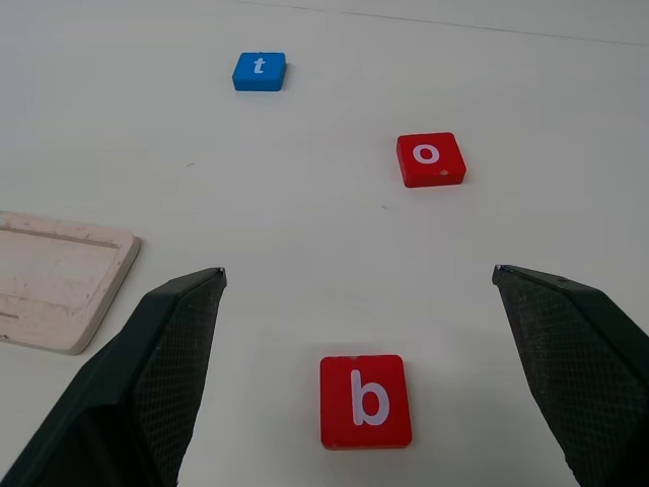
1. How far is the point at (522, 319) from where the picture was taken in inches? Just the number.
3.6
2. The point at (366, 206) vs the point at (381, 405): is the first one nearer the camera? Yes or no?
No.
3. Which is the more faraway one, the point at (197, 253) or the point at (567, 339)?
point at (197, 253)
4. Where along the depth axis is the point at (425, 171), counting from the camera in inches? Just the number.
7.8
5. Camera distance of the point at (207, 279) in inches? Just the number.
3.7
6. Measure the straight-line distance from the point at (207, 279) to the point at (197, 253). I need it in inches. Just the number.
3.9
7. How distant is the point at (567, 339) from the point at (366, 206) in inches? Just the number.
5.2
